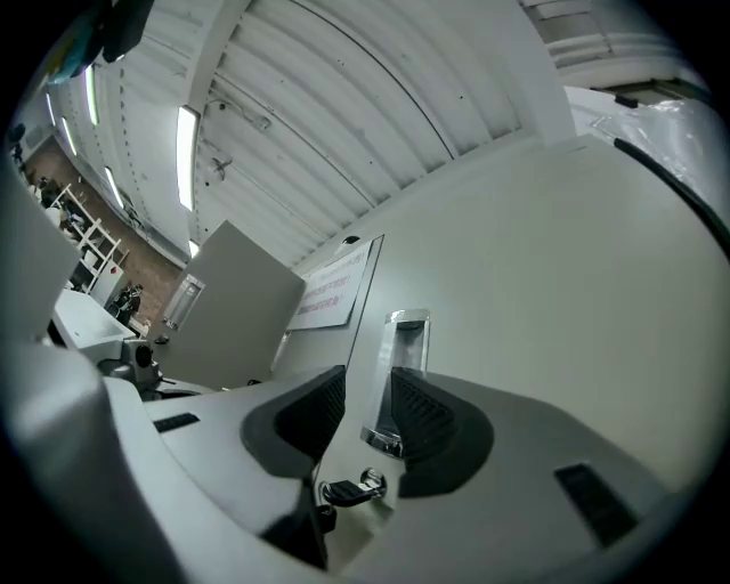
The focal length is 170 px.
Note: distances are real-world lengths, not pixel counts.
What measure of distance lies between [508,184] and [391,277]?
16.9 centimetres

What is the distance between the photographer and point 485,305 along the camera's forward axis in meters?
0.108

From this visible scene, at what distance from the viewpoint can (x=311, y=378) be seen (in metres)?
0.082

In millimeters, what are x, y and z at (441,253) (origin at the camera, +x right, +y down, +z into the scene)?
(72, -33, 162)

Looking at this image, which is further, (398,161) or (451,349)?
(398,161)

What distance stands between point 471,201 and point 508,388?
0.609 ft

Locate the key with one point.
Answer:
(351,489)

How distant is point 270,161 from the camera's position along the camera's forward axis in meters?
1.180

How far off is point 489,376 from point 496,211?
0.146 m

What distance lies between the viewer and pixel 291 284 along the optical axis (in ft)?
1.399

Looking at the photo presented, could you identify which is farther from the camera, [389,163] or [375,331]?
[389,163]

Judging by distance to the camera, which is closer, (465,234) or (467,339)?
(467,339)

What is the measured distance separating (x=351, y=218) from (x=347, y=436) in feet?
5.483

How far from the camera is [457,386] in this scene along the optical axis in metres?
0.068

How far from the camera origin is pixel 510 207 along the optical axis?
0.127 m

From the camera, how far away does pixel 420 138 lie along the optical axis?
88.7 cm

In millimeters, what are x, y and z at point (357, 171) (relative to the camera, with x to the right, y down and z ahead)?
(-87, -887, 1185)

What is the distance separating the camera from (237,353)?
0.967 feet
